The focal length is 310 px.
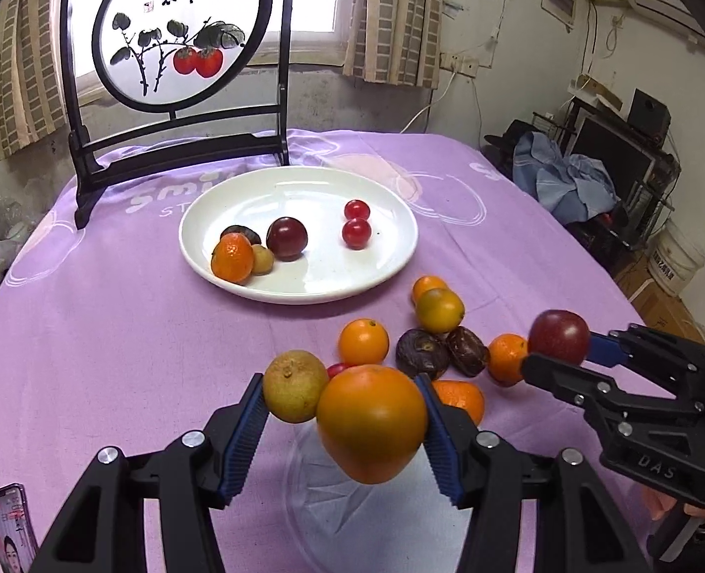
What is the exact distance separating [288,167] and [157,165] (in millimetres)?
220

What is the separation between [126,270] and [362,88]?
1033 mm

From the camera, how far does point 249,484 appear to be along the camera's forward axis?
15.6 centimetres

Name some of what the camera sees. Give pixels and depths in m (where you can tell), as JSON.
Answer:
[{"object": "painted round panel", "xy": [171, 43]}, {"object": "plum", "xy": [287, 238], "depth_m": 0.279}, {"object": "purple tablecloth", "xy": [121, 326], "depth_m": 0.219}, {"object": "phone", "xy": [10, 534]}, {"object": "mandarin", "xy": [231, 257], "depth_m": 0.240}, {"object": "yellow-green citrus", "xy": [295, 385], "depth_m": 0.099}]

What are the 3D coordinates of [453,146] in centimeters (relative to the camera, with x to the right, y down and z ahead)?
(22.7, -31.5, 60.8)

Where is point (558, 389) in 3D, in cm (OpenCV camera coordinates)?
(10.0, 4.7, 11.6)

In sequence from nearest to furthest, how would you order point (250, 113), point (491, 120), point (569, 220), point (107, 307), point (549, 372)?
point (549, 372) < point (107, 307) < point (250, 113) < point (569, 220) < point (491, 120)

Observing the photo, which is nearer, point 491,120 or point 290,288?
point 290,288

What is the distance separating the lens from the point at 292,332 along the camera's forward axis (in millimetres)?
244

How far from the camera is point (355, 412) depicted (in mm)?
86

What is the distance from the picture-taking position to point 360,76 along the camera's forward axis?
80.8 centimetres

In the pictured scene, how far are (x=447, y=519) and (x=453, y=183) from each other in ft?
1.532

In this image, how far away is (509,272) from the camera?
13.19 inches

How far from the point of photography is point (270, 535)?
0.133 meters

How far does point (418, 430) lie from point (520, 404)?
0.185 metres

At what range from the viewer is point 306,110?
96.8 cm

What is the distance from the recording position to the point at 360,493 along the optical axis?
0.531ft

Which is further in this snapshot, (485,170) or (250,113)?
(485,170)
